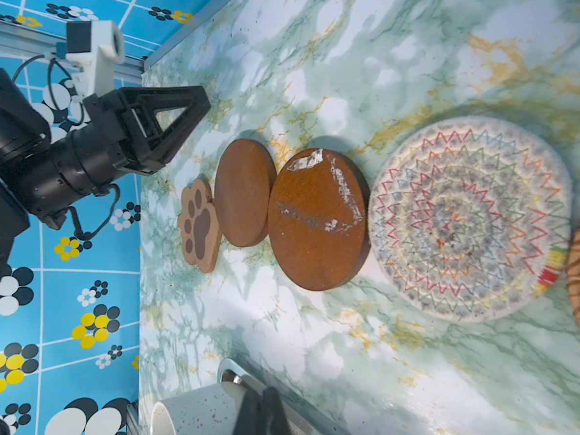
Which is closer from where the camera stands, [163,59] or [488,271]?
[488,271]

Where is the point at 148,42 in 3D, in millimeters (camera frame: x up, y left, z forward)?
(309, 269, 593)

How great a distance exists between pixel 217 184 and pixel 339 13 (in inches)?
8.15

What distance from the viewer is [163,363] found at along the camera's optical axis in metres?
0.562

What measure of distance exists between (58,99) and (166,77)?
0.871ft

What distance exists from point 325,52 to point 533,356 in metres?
0.232

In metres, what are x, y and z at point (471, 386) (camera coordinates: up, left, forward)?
(-0.090, -0.101, 0.197)

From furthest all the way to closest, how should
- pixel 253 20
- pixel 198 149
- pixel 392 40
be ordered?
pixel 198 149, pixel 253 20, pixel 392 40

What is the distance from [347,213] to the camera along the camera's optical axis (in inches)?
9.61

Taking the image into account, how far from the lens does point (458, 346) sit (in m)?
0.202

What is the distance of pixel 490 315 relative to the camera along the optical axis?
181 millimetres

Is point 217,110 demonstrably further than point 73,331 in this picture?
No

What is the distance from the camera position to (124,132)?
28.1cm

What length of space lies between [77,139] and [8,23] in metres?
0.435

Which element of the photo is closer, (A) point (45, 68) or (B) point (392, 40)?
(B) point (392, 40)

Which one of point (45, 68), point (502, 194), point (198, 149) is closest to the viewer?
point (502, 194)

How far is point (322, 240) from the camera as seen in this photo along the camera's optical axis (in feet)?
0.859

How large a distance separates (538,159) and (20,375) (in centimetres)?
85.1

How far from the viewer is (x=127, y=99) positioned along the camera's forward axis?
29.0 cm

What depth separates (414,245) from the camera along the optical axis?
0.696 ft

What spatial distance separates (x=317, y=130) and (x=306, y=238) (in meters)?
0.085

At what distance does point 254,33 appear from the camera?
13.55 inches

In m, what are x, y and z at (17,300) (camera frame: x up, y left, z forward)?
(-0.153, 0.536, 0.589)
